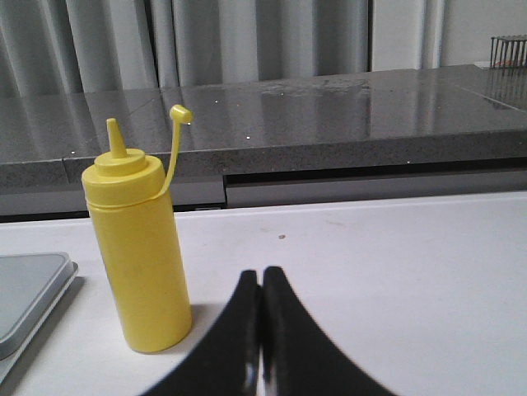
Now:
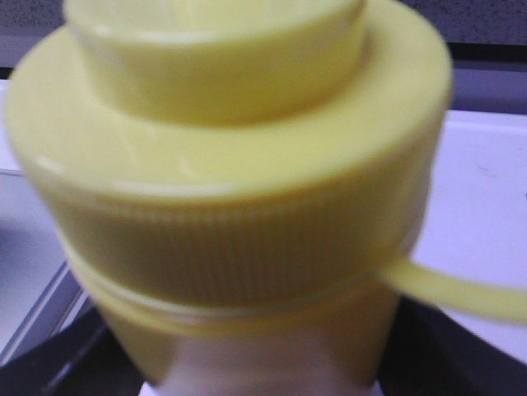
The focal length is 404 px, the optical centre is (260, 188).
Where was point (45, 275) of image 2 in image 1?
[35, 290]
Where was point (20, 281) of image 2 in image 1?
[22, 294]
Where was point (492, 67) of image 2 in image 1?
[267, 183]
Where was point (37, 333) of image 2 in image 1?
[34, 311]
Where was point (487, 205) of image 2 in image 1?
[261, 243]
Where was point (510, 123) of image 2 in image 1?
[280, 209]
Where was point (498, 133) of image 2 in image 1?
[274, 214]
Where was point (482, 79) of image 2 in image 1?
[265, 190]
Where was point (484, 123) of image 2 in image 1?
[268, 211]
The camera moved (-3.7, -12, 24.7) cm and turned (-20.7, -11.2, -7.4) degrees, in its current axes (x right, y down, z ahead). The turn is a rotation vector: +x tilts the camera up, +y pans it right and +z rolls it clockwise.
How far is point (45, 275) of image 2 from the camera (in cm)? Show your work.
Same point in image 1: (35, 290)
Lens distortion: small
Corrected for the turn = (35, 290) rotated by (20.7, 11.2, 7.4) degrees = (131, 117)
Shift in y = 117 - 275 = -158 px
Pixels from centre = 117 - 188 = -71 px
Depth = (focal length · move down - pixels from centre · move ahead) / shift = (404 · (-12) - (-71) · 24.7) / (-158) = (-4848 - (-1753.7)) / (-158) = -3094.3 / (-158) = 19.6 cm
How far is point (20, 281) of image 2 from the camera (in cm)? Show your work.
Same point in image 1: (22, 294)
Lens distortion: small
Corrected for the turn = (22, 294) rotated by (20.7, 11.2, 7.4) degrees = (120, 119)
Shift in y = 119 - 281 = -162 px
Pixels from centre = 119 - 188 = -69 px
Depth = (focal length · move down - pixels from centre · move ahead) / shift = (404 · (-12) - (-69) · 24.7) / (-162) = (-4848 - (-1704.3)) / (-162) = -3143.7 / (-162) = 19.4 cm
